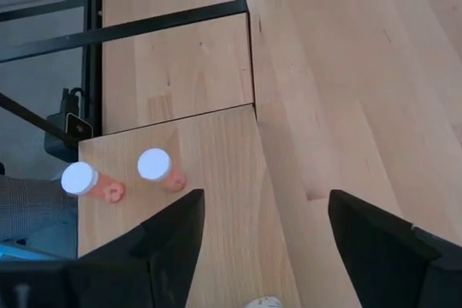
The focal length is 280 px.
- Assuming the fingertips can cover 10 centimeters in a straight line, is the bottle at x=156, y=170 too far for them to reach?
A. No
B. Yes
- B
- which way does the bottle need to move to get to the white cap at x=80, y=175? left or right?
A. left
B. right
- A
